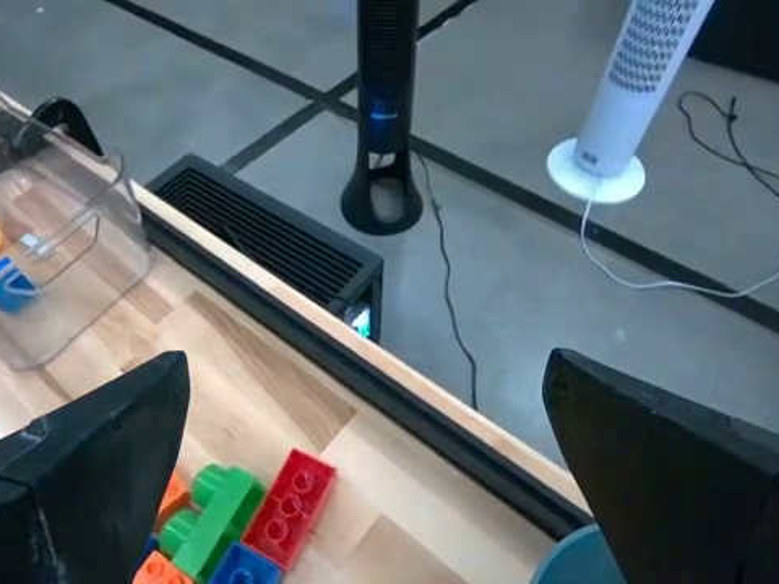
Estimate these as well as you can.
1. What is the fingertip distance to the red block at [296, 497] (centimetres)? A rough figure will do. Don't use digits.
twenty-four centimetres
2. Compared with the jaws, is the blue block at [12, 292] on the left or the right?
left
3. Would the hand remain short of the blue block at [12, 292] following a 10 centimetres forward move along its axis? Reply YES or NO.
YES
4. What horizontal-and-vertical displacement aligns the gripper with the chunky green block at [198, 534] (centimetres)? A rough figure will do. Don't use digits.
left by nine centimetres; down by eighteen centimetres
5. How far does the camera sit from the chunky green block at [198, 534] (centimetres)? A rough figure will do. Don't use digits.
thirty centimetres
